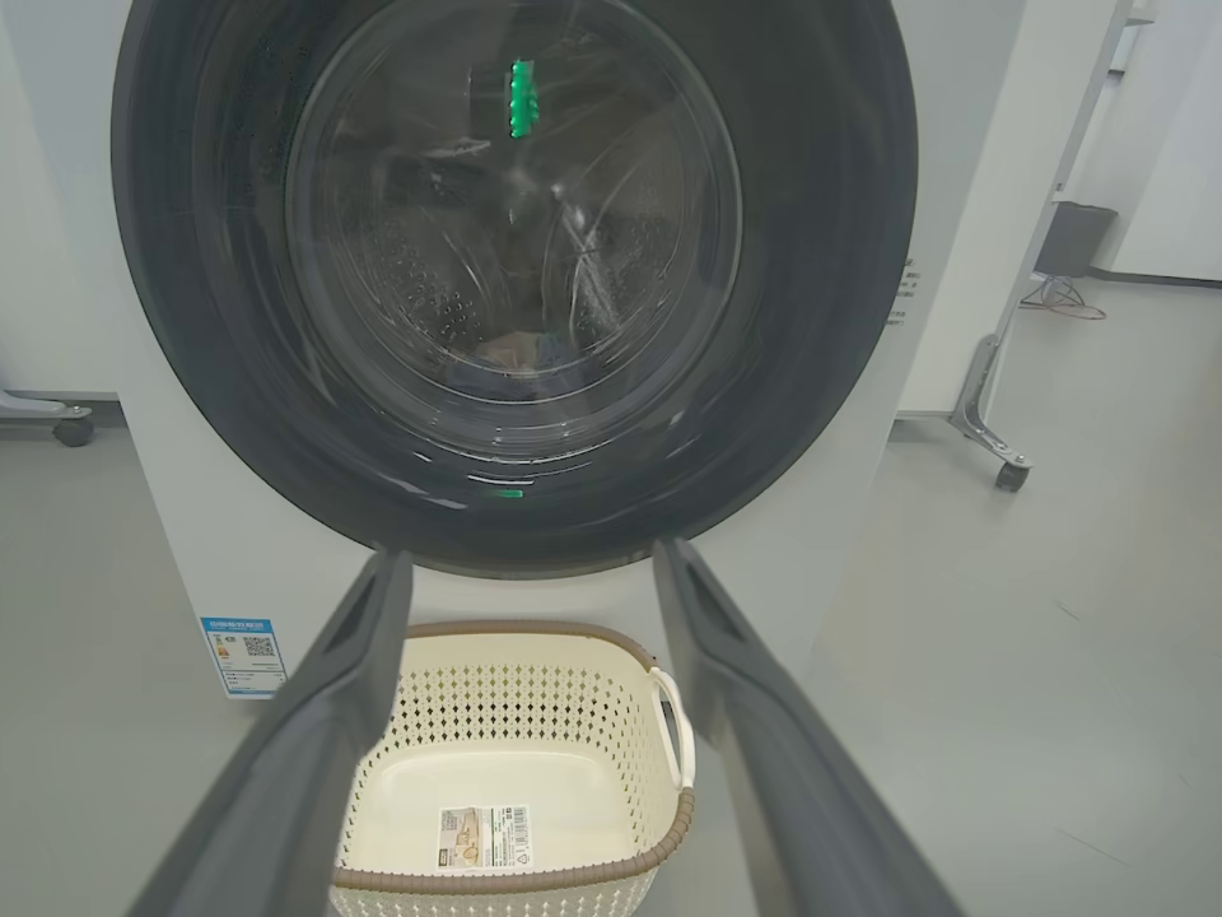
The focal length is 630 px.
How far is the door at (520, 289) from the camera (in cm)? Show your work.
Physical size ≈ 45.1 cm
Endpoints: (136, 289), (890, 289)
Size in the image = 890 − 136 = 754 px
Depth = focal length × physical size / size in the image = 630 × 45.1 / 754 = 37.7 cm
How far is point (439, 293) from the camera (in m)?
0.455
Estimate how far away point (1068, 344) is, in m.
1.767
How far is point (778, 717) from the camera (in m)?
0.072
